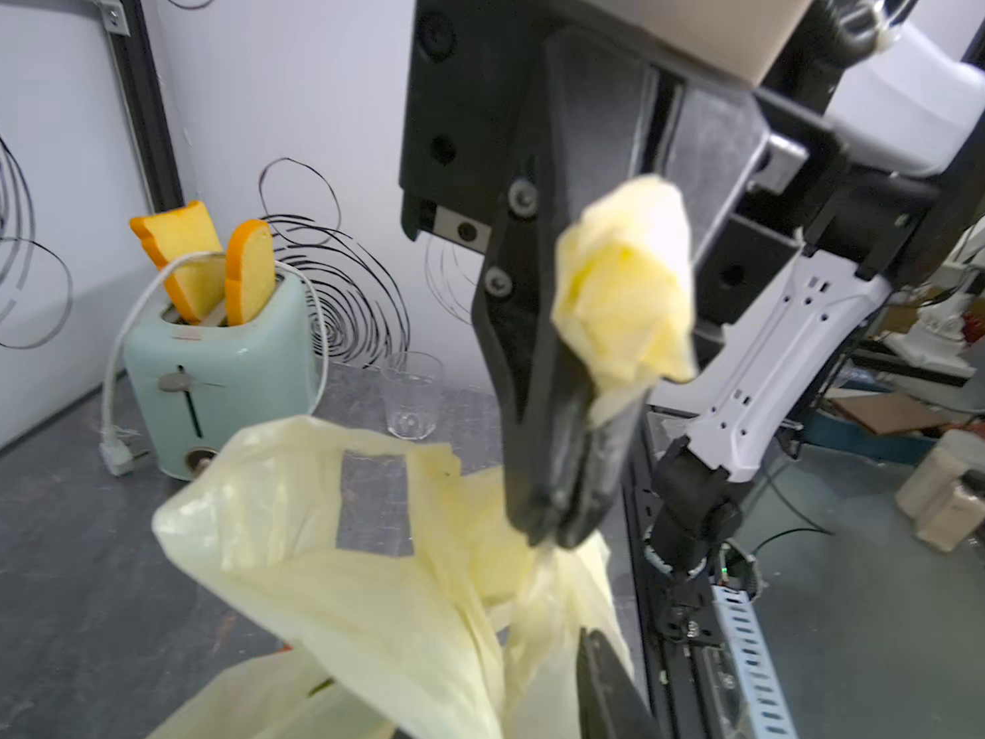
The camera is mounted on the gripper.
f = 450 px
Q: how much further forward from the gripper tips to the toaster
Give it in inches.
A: 12.8 inches.
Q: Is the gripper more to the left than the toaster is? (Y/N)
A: N.
